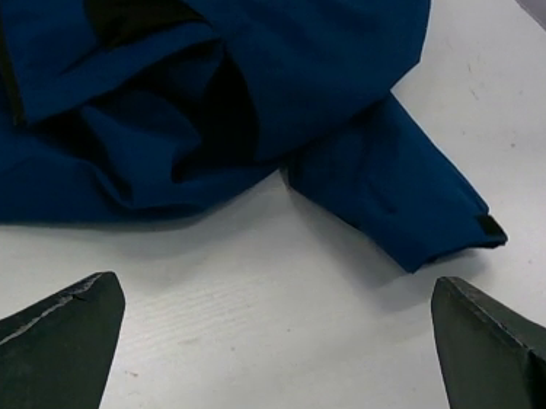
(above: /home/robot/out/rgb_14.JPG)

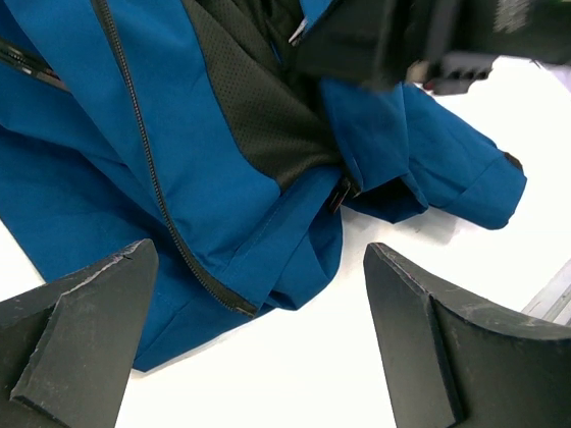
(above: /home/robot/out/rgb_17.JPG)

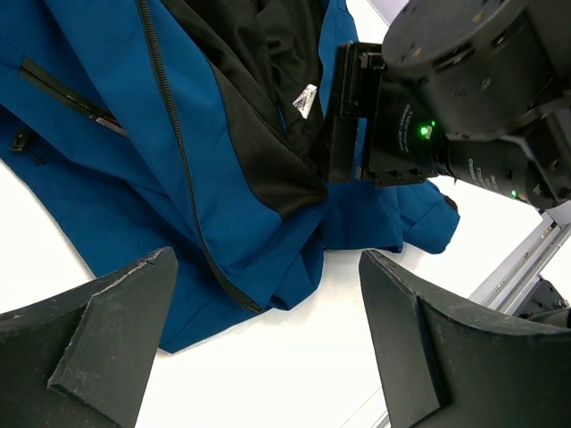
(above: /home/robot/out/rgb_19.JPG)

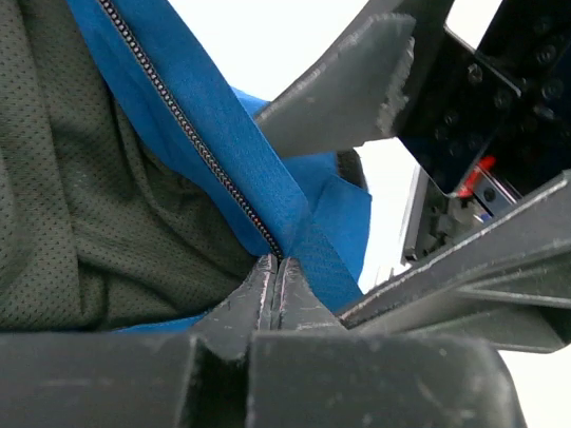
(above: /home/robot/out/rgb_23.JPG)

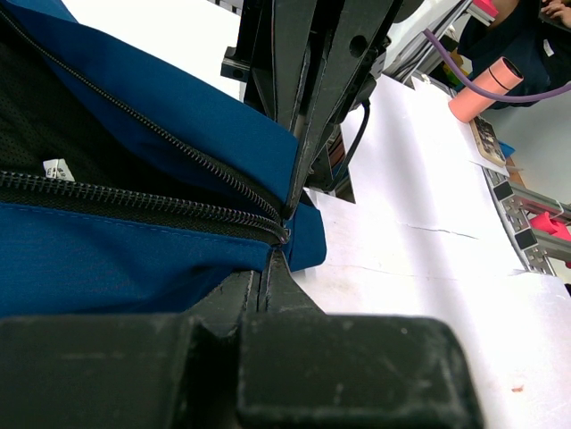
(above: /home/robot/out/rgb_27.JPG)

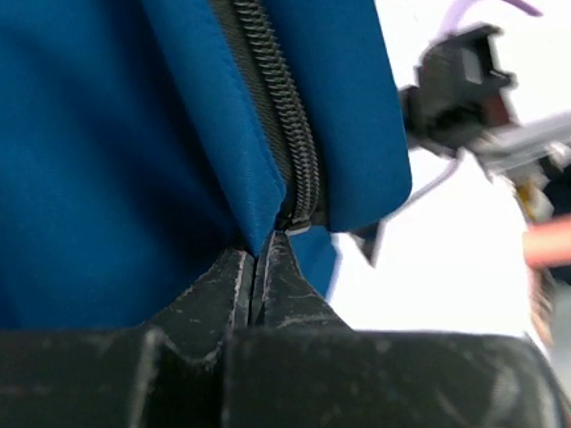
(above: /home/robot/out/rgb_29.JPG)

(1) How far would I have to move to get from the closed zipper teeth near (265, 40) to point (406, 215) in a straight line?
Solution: 0.446m
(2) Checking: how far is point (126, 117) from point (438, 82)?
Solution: 0.335m
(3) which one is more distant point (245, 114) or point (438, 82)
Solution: Point (438, 82)
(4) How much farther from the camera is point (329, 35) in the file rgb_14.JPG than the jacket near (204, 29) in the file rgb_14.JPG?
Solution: 0.067m
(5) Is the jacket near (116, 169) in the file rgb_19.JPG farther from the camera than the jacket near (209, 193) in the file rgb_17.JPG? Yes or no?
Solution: Yes
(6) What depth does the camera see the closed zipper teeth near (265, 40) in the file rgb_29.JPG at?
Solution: 0.137m
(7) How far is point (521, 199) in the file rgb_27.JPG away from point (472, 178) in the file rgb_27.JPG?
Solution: 0.122m
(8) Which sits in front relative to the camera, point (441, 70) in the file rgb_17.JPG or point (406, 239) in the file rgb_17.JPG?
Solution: Point (441, 70) in the file rgb_17.JPG
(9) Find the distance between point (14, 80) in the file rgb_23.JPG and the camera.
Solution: 0.152m
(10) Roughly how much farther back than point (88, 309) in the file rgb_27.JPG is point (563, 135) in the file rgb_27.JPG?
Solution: 2.087m
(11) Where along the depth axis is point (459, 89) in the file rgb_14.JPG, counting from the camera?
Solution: 0.562m
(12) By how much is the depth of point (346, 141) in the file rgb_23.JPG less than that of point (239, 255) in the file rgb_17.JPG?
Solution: 0.060m
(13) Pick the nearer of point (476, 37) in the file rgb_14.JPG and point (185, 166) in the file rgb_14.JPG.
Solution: Point (185, 166) in the file rgb_14.JPG
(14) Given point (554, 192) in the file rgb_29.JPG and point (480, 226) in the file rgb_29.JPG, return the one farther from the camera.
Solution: Point (554, 192) in the file rgb_29.JPG
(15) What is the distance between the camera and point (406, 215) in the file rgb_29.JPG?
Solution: 0.559m
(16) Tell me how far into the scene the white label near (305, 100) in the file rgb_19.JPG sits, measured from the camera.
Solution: 0.361m
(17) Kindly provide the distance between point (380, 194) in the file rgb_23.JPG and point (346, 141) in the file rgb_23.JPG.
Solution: 0.157m
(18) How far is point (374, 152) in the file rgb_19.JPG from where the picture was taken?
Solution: 0.251m
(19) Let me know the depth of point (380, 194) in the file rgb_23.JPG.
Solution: 0.321m
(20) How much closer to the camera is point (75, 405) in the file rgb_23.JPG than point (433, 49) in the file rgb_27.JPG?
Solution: 0.705m
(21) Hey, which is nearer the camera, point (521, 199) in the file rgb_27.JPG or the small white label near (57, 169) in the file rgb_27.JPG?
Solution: The small white label near (57, 169) in the file rgb_27.JPG
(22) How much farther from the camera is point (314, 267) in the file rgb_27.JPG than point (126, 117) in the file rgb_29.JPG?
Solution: 0.237m
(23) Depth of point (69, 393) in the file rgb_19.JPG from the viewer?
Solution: 0.077m
